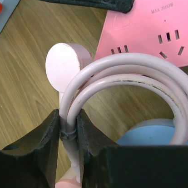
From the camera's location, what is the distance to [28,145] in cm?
7.5

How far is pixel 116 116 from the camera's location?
214mm

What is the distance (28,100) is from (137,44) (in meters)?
0.182

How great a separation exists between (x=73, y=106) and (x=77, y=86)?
0.015 meters

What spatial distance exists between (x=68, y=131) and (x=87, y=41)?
13.3cm

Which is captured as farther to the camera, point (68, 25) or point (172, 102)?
point (68, 25)

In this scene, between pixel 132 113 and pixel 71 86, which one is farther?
pixel 132 113

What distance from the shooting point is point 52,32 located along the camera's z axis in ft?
0.799

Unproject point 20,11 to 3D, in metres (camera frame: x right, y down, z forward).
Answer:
(-0.114, -0.129, 0.266)

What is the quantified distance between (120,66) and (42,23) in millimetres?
179

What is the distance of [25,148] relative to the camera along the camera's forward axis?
71 millimetres

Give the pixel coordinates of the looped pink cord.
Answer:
(133, 68)

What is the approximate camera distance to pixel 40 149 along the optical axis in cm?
6.9

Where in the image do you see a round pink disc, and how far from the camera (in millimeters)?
[63, 63], 124 millimeters

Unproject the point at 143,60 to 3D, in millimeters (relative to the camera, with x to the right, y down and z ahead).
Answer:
(29, -20, 109)

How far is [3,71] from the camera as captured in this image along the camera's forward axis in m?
0.285

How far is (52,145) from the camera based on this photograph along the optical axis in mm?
87

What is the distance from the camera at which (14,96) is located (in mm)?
276

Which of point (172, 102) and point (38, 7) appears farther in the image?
point (38, 7)
